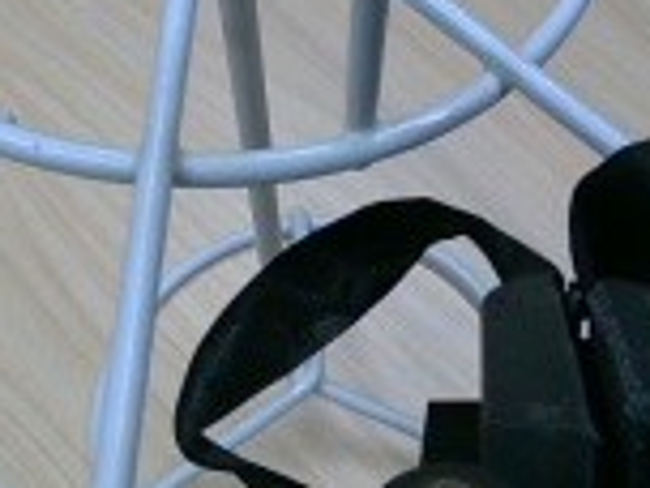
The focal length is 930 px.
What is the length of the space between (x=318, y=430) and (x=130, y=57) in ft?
0.52

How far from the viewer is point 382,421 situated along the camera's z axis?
0.27m

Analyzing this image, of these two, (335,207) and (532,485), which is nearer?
(532,485)

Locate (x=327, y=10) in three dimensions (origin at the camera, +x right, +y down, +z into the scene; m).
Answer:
(0.003, -0.090, 0.371)

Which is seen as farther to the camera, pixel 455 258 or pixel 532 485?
pixel 455 258

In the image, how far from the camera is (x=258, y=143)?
174 millimetres

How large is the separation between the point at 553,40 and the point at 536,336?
3.4cm

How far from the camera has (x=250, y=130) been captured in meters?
0.17

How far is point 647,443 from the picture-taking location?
0.07 metres

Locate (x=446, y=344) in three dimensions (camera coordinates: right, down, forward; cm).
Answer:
(4.1, 3.3, 30.4)

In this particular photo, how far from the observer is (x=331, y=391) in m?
0.27

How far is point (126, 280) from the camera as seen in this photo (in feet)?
0.28

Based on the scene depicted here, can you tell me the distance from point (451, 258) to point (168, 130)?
8.93 inches

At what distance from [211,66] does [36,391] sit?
13.3 centimetres

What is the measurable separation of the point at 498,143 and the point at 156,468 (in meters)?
0.16

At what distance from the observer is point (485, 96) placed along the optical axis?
10.0 centimetres

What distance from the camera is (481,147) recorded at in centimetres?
34.0

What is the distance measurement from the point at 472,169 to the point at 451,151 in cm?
1.0

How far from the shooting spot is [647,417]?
72mm

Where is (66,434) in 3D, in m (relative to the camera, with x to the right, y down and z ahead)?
(-0.076, 0.058, 0.294)
